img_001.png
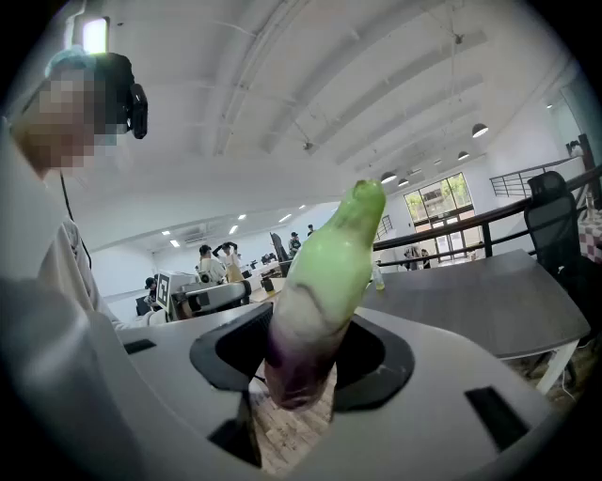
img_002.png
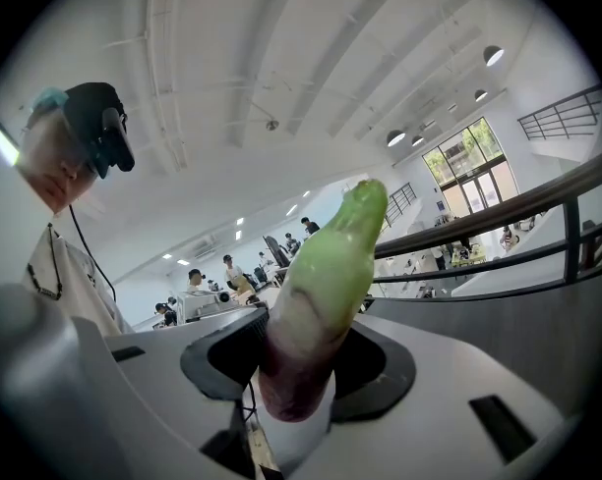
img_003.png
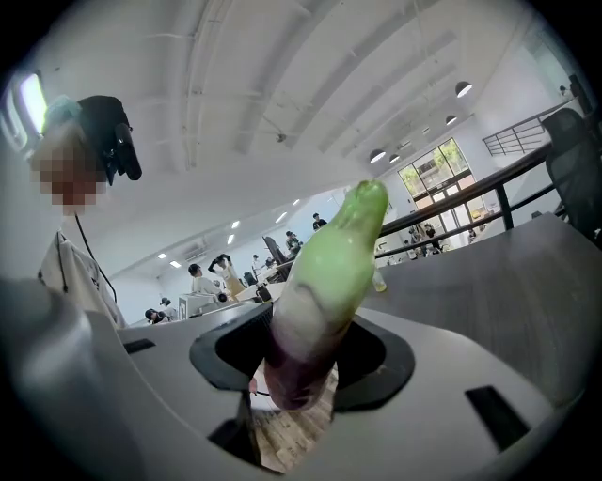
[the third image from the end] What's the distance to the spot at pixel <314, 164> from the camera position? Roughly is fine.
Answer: 4.0 metres or so.
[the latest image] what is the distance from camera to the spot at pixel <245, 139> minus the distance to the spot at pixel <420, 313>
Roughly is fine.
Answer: My estimate is 2.0 metres.
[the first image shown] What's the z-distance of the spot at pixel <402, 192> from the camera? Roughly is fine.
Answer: The depth is 6.1 metres.
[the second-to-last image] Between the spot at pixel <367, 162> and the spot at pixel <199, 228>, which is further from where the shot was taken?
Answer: The spot at pixel <367, 162> is deeper.
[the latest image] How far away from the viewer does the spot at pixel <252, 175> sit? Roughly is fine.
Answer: Roughly 2.8 metres.
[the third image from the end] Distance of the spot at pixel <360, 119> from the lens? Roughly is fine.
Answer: About 2.9 metres from the camera.
